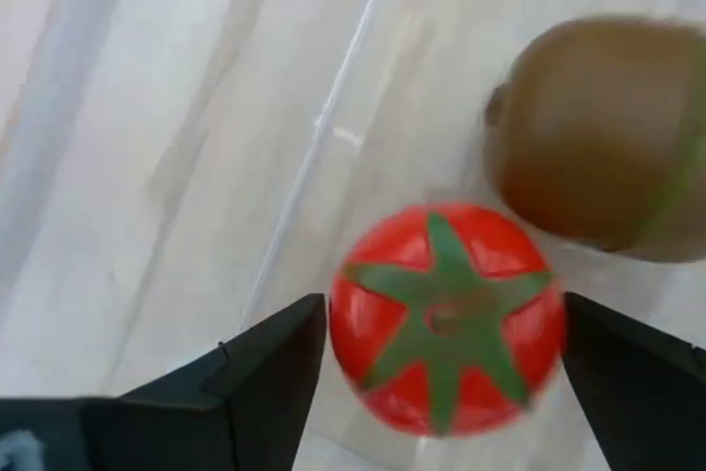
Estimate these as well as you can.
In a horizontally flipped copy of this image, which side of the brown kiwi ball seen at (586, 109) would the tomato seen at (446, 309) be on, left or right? right
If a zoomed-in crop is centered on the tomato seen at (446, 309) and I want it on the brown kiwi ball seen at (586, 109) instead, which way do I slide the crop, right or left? right
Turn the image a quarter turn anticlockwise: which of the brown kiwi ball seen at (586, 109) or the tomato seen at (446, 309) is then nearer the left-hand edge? the brown kiwi ball
